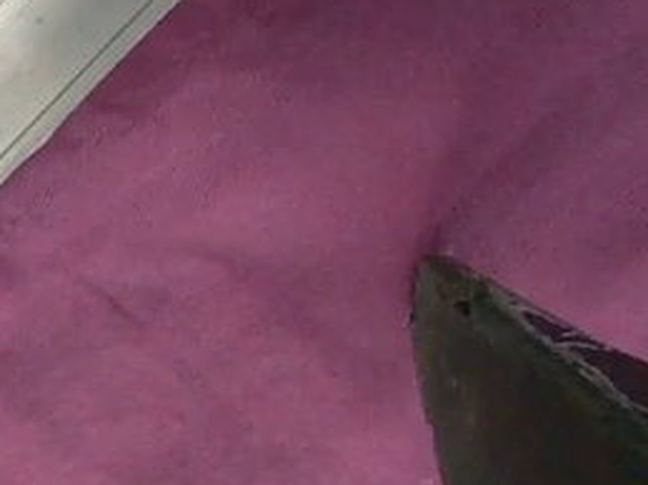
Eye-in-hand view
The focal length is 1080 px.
Estimate the camera's range to pixel 534,233. Reply in plain English. It's roughly 15.4 centimetres from the lens.
Tell me how far into the scene pixel 176,268 sits, measured from the camera. Reply in plain English. Estimated at 15.8 centimetres.
What distance separates pixel 631,138 from the camera? Reply in plain English. Roughly 14.7 centimetres from the viewpoint.
What is the distance between the camera and pixel 183,388? Reply in plain English. Roughly 16.7 centimetres.
So how far away from us is pixel 344,253 in this picture? Reply in plain English. Its depth is about 15.6 centimetres.
In this picture, how far from the camera is pixel 471,233? Reply in plain English. Looks like 15.5 centimetres.
